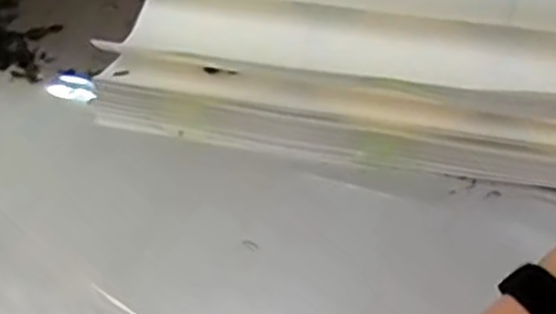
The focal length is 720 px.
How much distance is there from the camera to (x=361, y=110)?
1.790 feet

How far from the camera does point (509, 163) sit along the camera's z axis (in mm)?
520

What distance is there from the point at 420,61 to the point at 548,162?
150 mm

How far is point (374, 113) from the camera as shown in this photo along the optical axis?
1.782 ft

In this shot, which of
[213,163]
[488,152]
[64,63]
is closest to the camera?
[488,152]

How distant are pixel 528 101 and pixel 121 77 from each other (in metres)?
0.33

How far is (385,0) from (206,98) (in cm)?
16.7

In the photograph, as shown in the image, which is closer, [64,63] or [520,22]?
[520,22]

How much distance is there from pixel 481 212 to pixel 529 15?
0.532 feet

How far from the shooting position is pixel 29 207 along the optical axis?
0.58 meters

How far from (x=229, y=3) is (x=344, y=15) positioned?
102 mm

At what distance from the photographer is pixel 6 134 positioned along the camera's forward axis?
602 millimetres

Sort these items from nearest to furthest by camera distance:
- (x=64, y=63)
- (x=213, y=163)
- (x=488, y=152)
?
1. (x=488, y=152)
2. (x=213, y=163)
3. (x=64, y=63)

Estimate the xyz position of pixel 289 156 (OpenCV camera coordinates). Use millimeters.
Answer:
(10, -1, 560)

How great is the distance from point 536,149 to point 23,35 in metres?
0.47

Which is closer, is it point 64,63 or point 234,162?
point 234,162

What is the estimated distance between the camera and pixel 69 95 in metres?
0.61

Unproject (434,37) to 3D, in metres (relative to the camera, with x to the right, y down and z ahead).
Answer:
(0.133, -0.100, 0.591)

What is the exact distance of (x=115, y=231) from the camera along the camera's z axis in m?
0.56

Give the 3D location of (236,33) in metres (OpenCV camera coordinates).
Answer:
(-0.036, -0.110, 0.637)

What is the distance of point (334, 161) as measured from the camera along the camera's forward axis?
551 mm

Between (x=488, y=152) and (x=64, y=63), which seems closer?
(x=488, y=152)

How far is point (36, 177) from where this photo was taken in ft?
1.93
